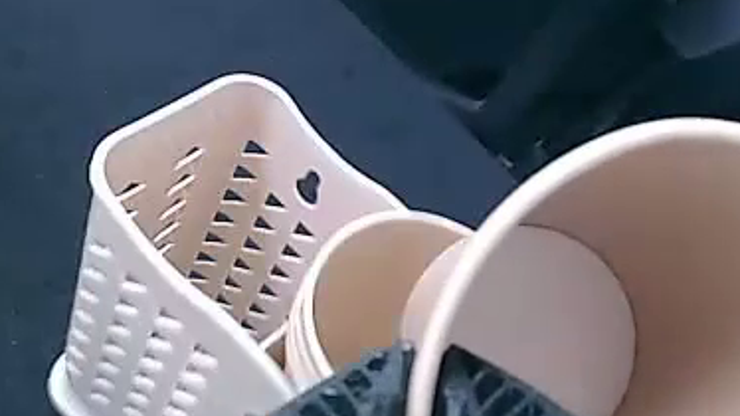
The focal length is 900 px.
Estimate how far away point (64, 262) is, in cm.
39.4
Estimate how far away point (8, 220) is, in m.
0.39
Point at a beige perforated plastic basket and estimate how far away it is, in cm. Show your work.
Location: (220, 191)
Edge pixels: (62, 412), (320, 138)
Apparent size = √((320 - 62)² + (412 - 138)²) = 376 px
Physical size ≈ 15.4 cm
Depth = focal length · physical size / apparent size = 900 · 15.4 / 376 = 36.9 cm
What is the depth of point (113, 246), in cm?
28.5
